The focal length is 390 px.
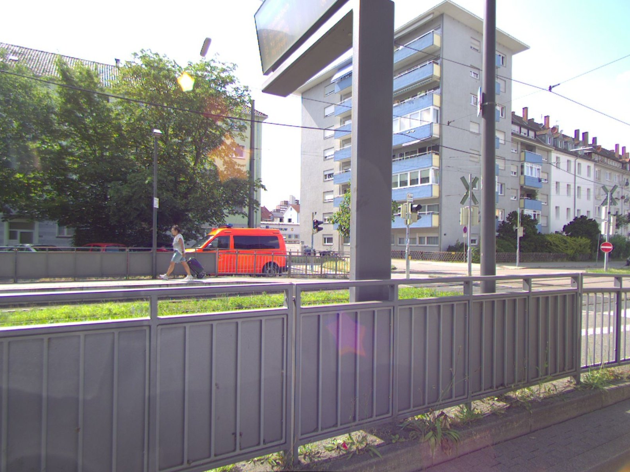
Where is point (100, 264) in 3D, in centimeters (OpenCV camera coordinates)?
(-656, 83, 1164)

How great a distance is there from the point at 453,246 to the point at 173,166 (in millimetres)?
25357

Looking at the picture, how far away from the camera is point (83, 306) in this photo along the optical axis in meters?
7.92

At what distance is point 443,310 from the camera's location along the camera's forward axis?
8.42 meters

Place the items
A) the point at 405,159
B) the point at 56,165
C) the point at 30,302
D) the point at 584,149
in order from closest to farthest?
the point at 30,302 → the point at 56,165 → the point at 405,159 → the point at 584,149

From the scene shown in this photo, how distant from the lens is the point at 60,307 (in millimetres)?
7663

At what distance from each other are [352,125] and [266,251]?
12.1 metres

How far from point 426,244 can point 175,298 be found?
104 feet

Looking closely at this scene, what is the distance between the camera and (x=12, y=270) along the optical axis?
10.5m

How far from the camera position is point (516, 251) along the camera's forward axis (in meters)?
36.1

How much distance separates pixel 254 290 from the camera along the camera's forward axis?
37.3 feet

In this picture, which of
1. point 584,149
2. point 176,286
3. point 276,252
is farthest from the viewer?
point 584,149

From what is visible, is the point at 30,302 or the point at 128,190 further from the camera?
the point at 128,190

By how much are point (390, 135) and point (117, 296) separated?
916cm

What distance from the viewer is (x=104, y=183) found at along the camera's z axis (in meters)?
19.7

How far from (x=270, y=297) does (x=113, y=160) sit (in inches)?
652

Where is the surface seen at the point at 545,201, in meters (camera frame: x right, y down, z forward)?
(30.16, -4.37, 51.88)

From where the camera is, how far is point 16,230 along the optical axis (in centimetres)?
3101

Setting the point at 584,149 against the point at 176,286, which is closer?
the point at 176,286

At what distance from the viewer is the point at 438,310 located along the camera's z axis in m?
8.26

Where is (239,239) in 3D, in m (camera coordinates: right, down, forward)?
(-3.15, 0.14, 16.05)

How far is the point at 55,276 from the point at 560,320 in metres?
12.6
